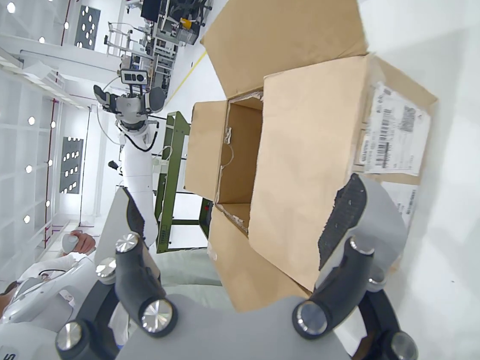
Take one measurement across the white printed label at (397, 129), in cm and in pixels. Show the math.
Physical span ≈ 7.7 cm
Endpoints: (387, 173), (405, 99)
Apparent span = sqrt((405 - 387)^2 + (173 - 99)^2) = 76 px
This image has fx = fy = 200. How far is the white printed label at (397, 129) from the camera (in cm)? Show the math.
Distance from the camera = focal length * physical span / apparent span = 200 * 7.7 / 76 = 20.3 cm
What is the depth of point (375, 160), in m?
0.19
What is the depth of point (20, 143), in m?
4.80
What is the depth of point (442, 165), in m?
0.23
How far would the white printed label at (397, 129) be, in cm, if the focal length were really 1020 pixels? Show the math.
Distance from the camera = focal length * physical span / apparent span = 1020 * 7.7 / 76 = 103.3 cm
